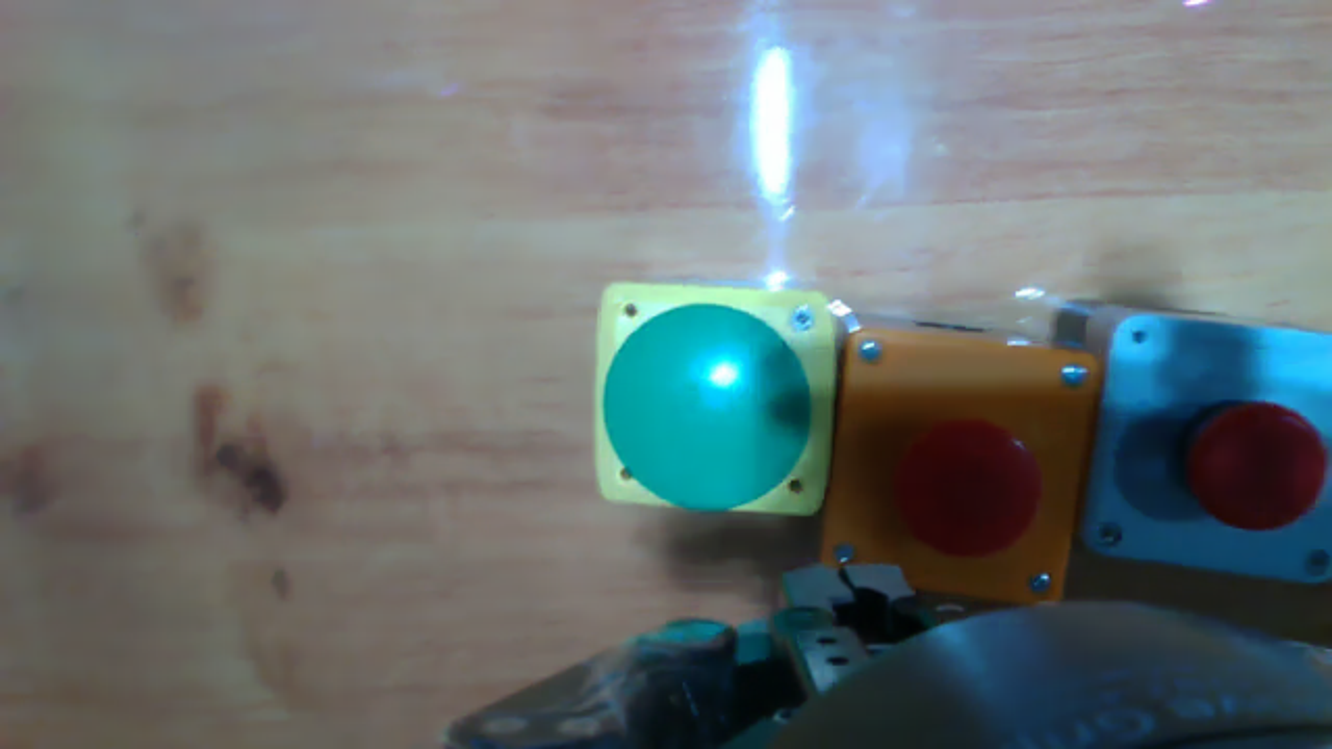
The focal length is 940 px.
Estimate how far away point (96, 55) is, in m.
0.350
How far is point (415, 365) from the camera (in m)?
0.357
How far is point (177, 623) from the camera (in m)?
0.383
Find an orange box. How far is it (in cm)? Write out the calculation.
Pixel: (964, 406)
Opposite edges: (935, 592), (978, 335)
Size in the image = √((978 − 935)² + (592 − 335)²) = 261 px
True size ≈ 7.1 cm
Distance = focal length × true size / size in the image = 940 × 7.1 / 261 = 25.6 cm
